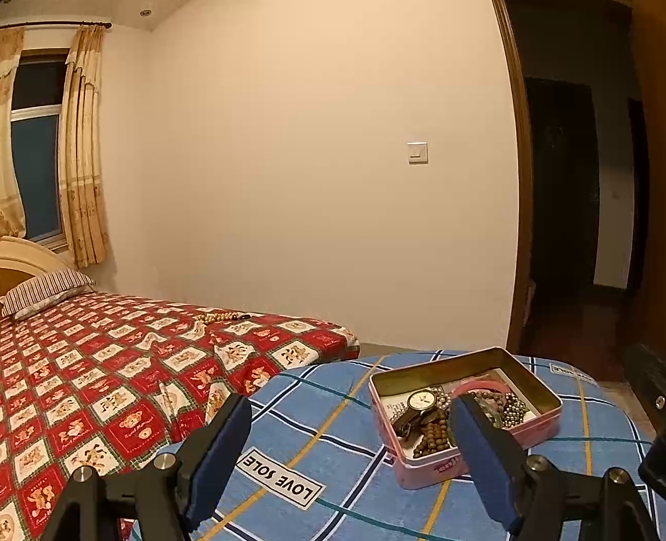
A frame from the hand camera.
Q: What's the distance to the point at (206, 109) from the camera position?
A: The depth is 1.72 m.
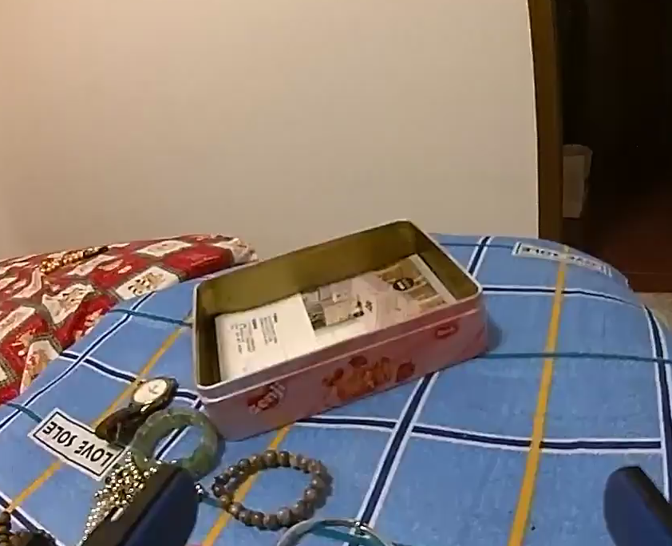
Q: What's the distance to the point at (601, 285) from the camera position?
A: The depth is 0.37 m.
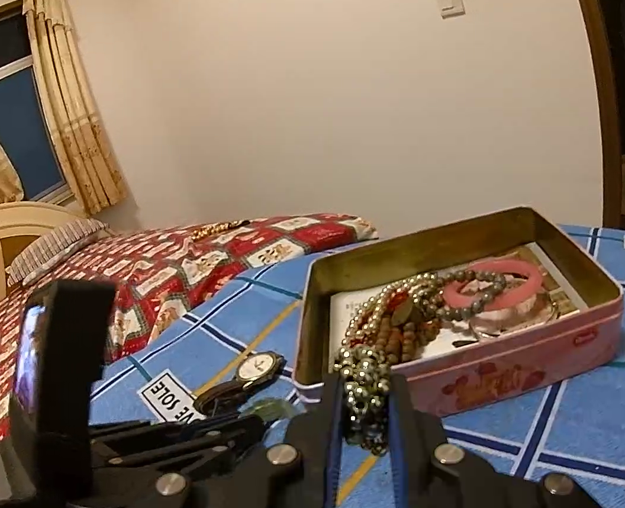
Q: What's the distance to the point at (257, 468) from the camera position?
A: The depth is 0.07 m.
